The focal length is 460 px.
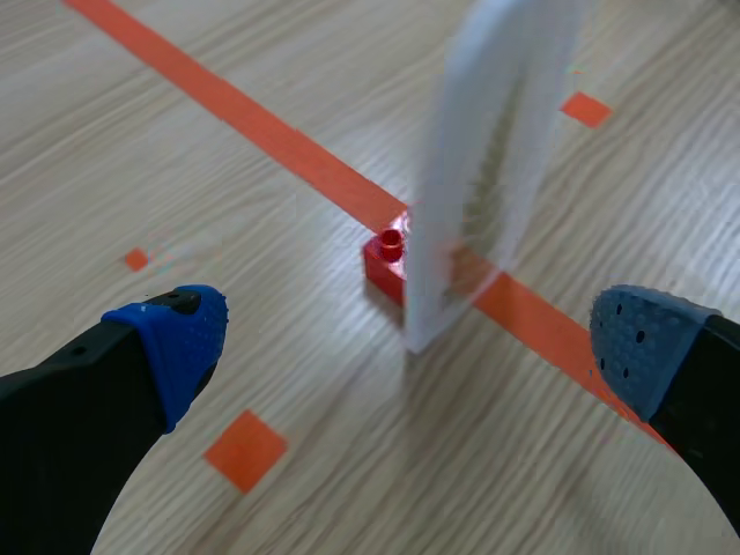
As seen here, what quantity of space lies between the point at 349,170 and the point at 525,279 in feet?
0.292

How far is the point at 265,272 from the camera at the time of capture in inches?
6.98

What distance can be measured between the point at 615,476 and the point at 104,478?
0.460 ft

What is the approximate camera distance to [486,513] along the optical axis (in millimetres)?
136

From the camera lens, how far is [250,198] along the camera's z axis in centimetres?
19.5

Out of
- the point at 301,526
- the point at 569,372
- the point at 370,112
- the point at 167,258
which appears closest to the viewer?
the point at 301,526

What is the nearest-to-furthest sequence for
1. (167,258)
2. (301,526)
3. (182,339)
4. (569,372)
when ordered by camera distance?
1. (182,339)
2. (301,526)
3. (569,372)
4. (167,258)

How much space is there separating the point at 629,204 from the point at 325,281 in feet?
0.438

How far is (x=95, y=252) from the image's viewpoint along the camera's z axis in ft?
0.598

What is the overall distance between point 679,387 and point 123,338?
101 millimetres

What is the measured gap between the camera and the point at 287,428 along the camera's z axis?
14.9 centimetres

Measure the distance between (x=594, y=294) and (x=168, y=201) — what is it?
178 mm

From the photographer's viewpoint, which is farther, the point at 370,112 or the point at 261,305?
the point at 370,112

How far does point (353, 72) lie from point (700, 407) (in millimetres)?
216

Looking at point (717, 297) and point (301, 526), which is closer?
point (301, 526)

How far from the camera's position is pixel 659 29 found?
254 mm

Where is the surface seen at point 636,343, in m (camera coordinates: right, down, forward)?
(0.054, 0.012, 0.094)

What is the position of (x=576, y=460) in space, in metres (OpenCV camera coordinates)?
(0.064, 0.055, 0.143)

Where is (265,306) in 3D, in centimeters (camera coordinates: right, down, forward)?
(-4.1, 0.8, 17.0)

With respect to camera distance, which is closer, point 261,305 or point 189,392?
point 189,392

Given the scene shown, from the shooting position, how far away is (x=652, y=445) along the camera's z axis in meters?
0.146

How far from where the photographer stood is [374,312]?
169 mm

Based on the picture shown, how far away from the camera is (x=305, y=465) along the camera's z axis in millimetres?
143
